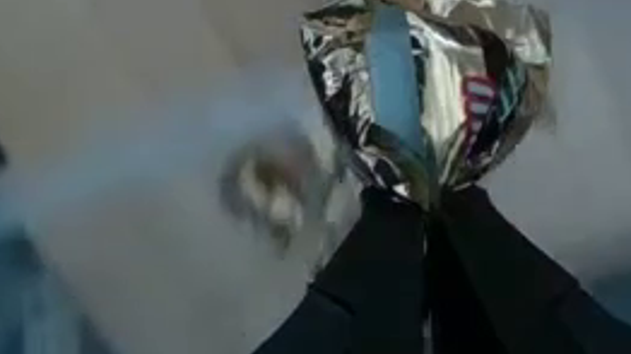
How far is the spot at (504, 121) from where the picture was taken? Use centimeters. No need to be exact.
I'd say 10 cm.

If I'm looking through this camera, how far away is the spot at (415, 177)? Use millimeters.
Somewhere near 99 mm.

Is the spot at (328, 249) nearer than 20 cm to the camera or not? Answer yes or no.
No.

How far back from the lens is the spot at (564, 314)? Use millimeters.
Looks like 69 mm.

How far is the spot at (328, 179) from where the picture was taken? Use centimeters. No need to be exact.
35 cm or so.

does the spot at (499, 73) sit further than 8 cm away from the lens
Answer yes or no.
Yes.

